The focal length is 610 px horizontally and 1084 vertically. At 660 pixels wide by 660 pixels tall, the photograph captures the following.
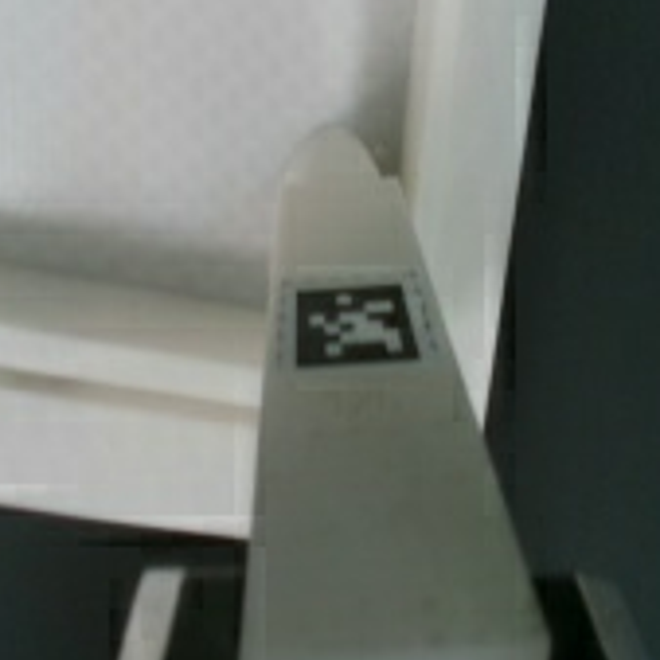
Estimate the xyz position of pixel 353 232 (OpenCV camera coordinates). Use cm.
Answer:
(0.5, -1.1, 12.4)

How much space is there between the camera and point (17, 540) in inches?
8.10

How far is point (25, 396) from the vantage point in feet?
0.55

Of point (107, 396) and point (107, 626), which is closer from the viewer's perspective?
point (107, 396)

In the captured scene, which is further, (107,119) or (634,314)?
(634,314)

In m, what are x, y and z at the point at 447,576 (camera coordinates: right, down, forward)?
(0.013, 0.015, 0.070)

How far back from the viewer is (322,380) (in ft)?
0.30

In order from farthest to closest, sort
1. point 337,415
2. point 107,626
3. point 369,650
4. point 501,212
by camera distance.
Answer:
point 107,626 → point 501,212 → point 337,415 → point 369,650

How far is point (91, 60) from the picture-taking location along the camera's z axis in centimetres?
17.2

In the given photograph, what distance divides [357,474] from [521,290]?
13.2 centimetres

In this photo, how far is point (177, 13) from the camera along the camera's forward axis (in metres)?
0.17

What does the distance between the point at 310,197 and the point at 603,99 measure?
0.10m

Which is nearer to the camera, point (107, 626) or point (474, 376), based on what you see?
point (474, 376)

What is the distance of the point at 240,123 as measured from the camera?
17.9 centimetres

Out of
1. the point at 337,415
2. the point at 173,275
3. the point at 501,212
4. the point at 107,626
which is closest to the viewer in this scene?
the point at 337,415

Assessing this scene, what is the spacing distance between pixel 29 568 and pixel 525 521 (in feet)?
0.55

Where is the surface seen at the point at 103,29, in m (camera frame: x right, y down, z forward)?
(-0.063, -0.047, 0.171)

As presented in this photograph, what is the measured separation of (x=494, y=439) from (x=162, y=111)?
0.12m

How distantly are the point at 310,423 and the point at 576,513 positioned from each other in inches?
6.35

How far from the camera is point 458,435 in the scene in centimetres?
8.4

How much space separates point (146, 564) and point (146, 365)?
0.06 m

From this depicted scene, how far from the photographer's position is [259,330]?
184 mm

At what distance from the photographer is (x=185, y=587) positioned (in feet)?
0.27
